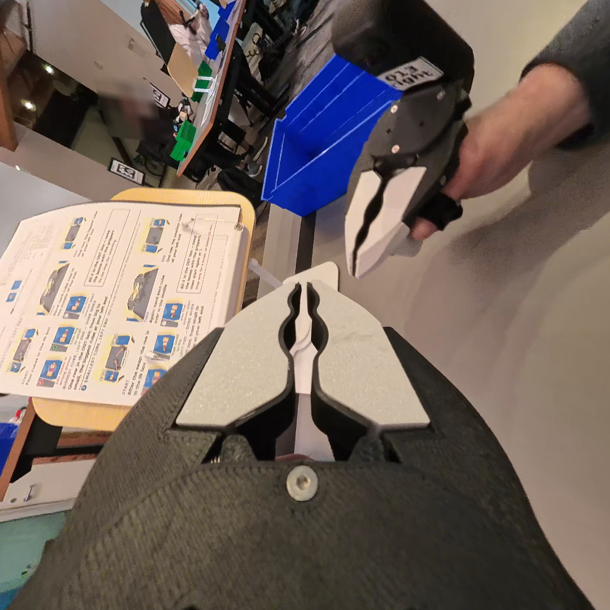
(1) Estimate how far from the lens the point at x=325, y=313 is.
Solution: 101mm
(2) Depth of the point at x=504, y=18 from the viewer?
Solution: 336mm
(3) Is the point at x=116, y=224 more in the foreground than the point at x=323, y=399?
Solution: No
